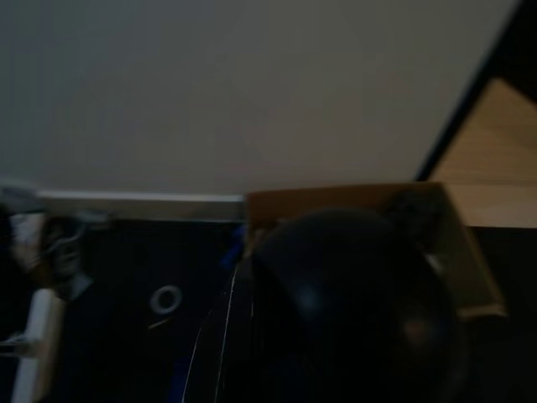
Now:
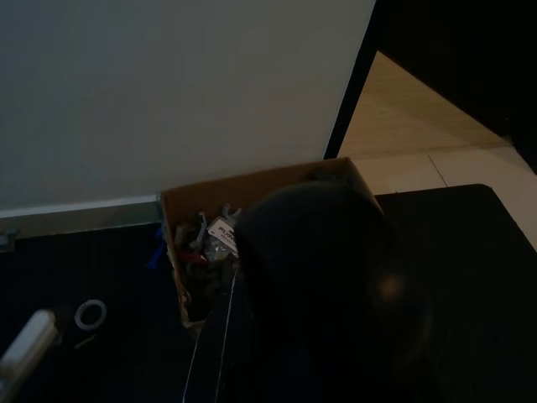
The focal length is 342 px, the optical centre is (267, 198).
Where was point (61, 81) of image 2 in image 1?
[178, 81]
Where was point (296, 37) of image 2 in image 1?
[413, 54]
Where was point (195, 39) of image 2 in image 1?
[309, 49]
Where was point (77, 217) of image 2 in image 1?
[166, 206]
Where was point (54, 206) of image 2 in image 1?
[147, 194]
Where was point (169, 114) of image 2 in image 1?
[269, 120]
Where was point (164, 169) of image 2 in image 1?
[253, 172]
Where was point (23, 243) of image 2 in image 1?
[117, 223]
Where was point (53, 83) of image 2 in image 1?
[171, 82]
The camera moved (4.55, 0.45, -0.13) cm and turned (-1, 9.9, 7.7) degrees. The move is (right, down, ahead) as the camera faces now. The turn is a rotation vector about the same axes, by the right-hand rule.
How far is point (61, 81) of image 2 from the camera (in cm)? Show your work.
Same point in image 1: (178, 81)
Lens distortion: small
With the camera's turn undone = (178, 81) rotated by (1, -9.9, -7.7) degrees = (94, 84)
Shift in x = 94 − 61 = 33 px
Pixels from centre = 94 − 267 = -173 px
Depth = (focal length × move right − pixels from centre × move ahead) ÷ shift = (342 × 4.55 − (-173) × (-0.13)) ÷ 33 = (1556.1 − 22.49) ÷ 33 = 1533.61 ÷ 33 = 46.5 cm
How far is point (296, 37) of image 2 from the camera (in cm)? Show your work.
Same point in image 1: (413, 54)
Lens distortion: small
With the camera's turn undone = (413, 54) rotated by (1, -9.9, -7.7) degrees = (329, 41)
Shift in x = 329 − 296 = 33 px
Pixels from centre = 329 − 267 = 62 px
Depth = (focal length × move right − pixels from centre × move ahead) ÷ shift = (342 × 4.55 − 62 × (-0.13)) ÷ 33 = (1556.1 − (-8.06)) ÷ 33 = 1564.16 ÷ 33 = 47.4 cm
